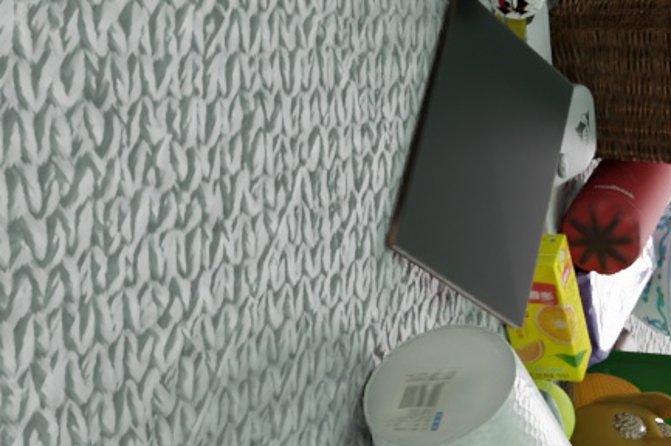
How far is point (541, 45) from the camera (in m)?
1.143
